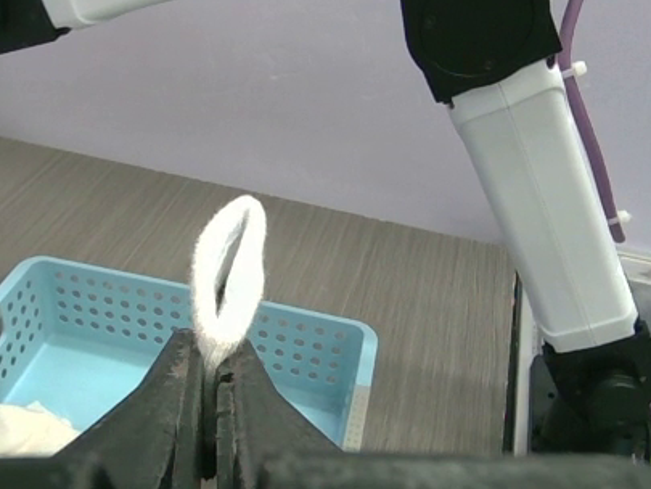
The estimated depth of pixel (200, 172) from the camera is 85.5 cm.
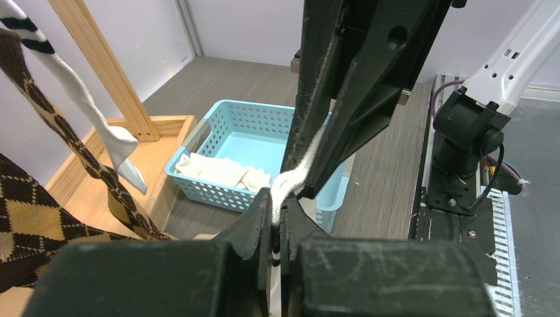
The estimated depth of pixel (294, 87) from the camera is 74.5 cm.
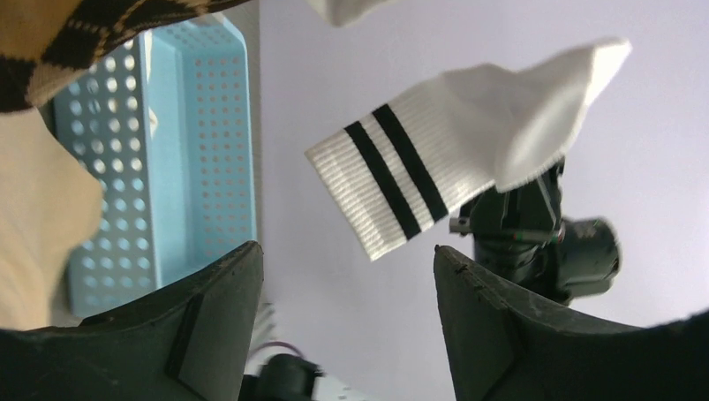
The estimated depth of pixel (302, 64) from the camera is 79.2 cm.
